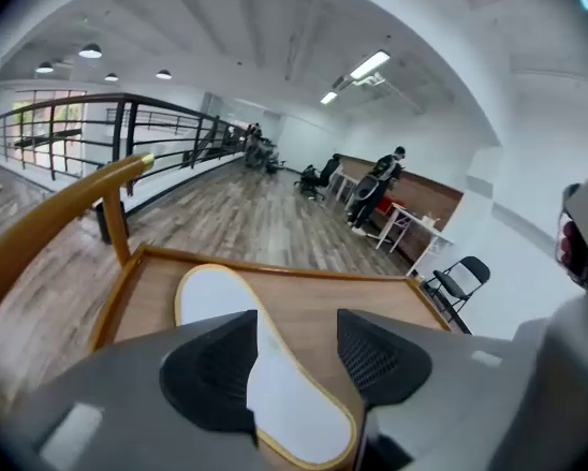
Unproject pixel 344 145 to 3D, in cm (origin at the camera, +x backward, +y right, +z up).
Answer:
(-536.9, 187.7, 335.7)

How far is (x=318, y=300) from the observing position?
10.46 inches

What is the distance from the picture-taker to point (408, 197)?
267.4cm

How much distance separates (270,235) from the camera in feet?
5.533

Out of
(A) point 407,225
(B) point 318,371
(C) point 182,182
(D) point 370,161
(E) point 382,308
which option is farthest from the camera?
(D) point 370,161

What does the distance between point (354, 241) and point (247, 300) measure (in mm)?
2404

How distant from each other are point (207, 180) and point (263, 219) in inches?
52.30

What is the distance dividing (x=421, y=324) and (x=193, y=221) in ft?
5.605

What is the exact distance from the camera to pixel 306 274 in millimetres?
304

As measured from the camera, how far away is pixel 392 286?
0.389m

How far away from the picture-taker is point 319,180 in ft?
12.265

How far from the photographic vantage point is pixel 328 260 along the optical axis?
1.691 m

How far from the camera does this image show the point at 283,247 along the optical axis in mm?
1591

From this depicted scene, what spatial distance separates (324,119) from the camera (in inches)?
194.05

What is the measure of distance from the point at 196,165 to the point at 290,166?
3700 millimetres

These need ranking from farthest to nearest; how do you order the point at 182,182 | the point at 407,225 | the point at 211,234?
1. the point at 407,225
2. the point at 182,182
3. the point at 211,234

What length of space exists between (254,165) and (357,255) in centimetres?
376.1

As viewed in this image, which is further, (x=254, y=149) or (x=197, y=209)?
(x=254, y=149)

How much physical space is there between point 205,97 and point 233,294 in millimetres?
7921

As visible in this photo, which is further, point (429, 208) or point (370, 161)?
point (370, 161)

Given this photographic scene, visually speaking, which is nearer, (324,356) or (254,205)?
(324,356)

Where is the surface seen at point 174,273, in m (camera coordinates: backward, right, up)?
(-0.195, -0.168, -0.053)

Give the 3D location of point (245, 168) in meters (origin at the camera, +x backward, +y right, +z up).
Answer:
(-3.970, -1.285, 1.743)
